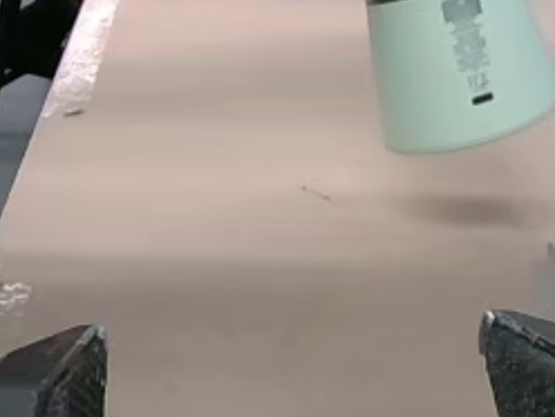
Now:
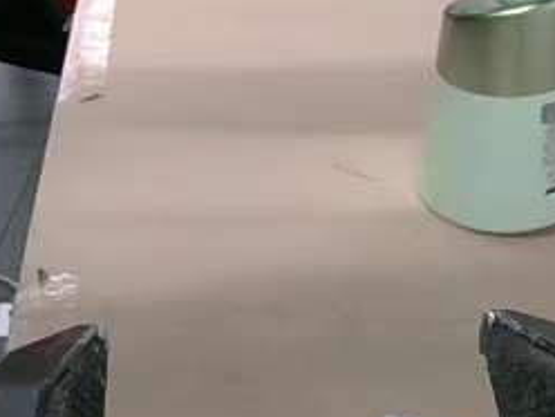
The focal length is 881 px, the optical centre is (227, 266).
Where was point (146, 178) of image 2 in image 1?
[114, 193]
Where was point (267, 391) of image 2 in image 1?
[196, 406]
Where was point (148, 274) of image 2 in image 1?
[100, 287]
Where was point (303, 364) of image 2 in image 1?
[236, 382]
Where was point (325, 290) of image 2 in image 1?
[271, 310]
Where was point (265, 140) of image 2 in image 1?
[237, 160]
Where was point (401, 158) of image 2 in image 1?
[370, 182]
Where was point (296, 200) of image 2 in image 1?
[257, 220]
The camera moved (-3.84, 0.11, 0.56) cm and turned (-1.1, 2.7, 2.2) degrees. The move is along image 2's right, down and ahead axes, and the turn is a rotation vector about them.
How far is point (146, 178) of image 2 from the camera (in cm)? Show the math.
In image 1: (114, 193)
Lens distortion: small
With the camera's turn undone = (114, 193) rotated by (1.1, -2.7, -2.2) degrees = (68, 181)
Disparity in x = 68 - 146 = -78 px
Pixels from centre = 68 - 227 = -159 px
Depth = (focal length · move right - pixels from centre · move ahead) / disparity = (881 · (-3.84) - (-159) · 0.56) / (-78) = (-3383.04 - (-89.04)) / (-78) = -3294 / (-78) = 42.2 cm
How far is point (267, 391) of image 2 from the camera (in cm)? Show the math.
In image 1: (196, 406)
Lens distortion: small
With the camera's turn undone = (196, 406) rotated by (1.1, -2.7, -2.2) degrees = (160, 391)
Disparity in x = 160 - 267 = -107 px
Pixels from centre = 160 - 227 = -67 px
Depth = (focal length · move right - pixels from centre · move ahead) / disparity = (881 · (-3.84) - (-67) · 0.56) / (-107) = (-3383.04 - (-37.52)) / (-107) = -3345.52 / (-107) = 31.3 cm
